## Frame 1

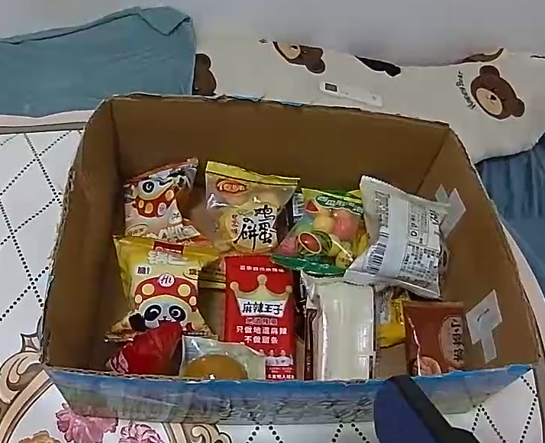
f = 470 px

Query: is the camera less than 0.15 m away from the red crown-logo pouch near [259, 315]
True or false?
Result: False
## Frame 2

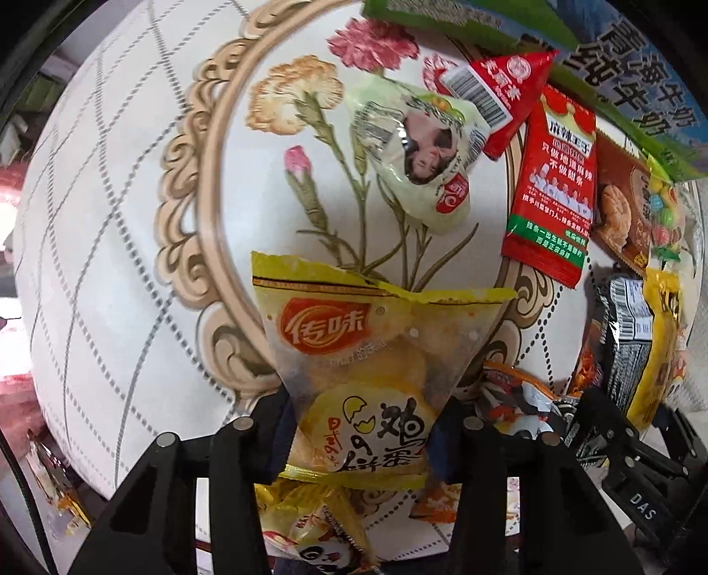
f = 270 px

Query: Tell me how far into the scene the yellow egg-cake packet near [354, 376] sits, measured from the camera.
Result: Approx. 0.085 m
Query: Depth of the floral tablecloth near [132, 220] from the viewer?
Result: Approx. 0.078 m
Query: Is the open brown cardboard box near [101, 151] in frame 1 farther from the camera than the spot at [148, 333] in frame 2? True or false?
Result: True
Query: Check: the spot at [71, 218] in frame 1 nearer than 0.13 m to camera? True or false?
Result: False
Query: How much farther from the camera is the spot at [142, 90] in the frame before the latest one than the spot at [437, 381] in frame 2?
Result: 0.948 m
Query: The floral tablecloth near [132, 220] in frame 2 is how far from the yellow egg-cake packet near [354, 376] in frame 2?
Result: Approx. 0.105 m
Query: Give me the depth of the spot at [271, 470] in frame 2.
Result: Approx. 0.065 m
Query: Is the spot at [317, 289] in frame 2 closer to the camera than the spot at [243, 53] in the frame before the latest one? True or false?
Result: True
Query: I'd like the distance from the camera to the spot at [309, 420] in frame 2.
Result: Approx. 0.089 m
